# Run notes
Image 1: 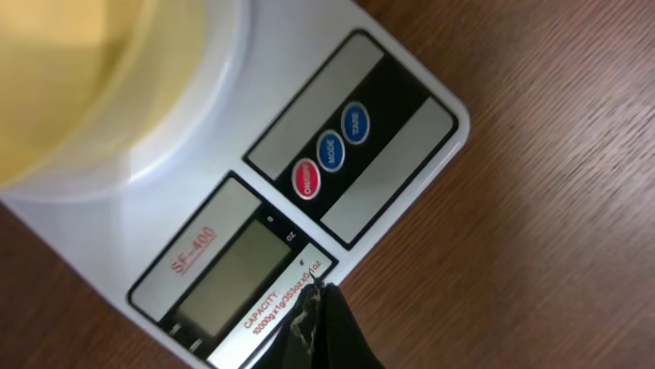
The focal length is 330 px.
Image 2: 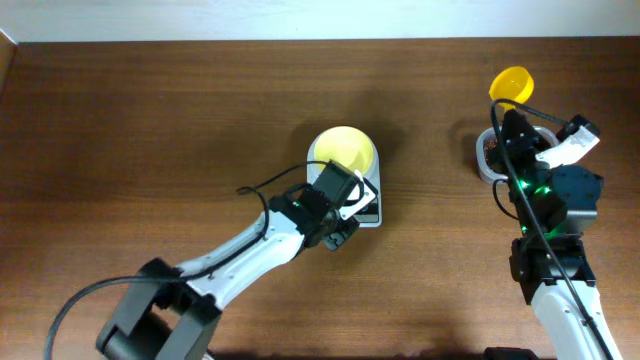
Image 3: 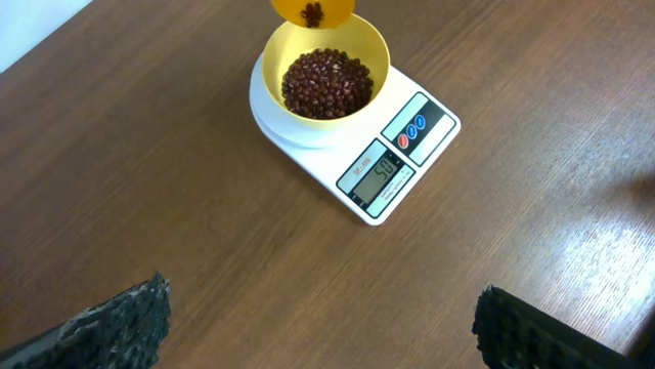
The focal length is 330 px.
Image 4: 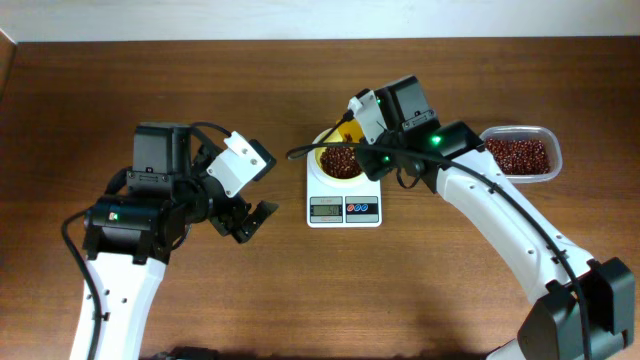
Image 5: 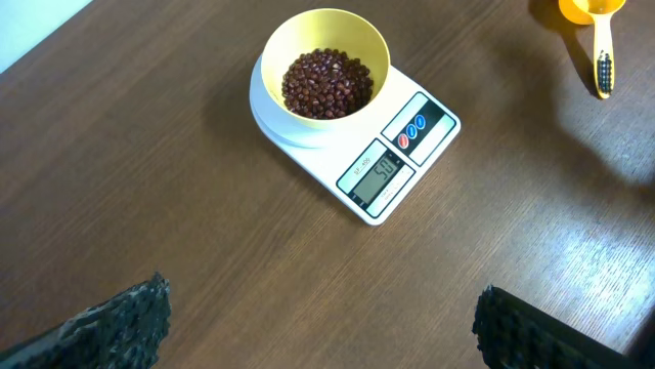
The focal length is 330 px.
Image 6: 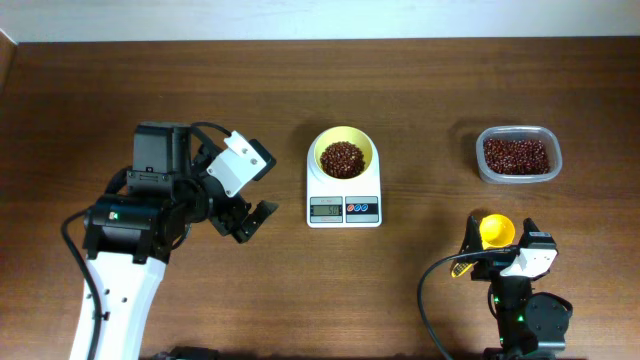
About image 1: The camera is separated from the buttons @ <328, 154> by 12.9 centimetres.
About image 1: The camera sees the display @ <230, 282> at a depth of 13.3 centimetres.
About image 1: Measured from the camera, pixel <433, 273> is 14.6 centimetres away.
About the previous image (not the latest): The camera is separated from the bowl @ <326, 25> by 33.3 centimetres.
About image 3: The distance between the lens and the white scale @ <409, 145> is 35.3 centimetres.
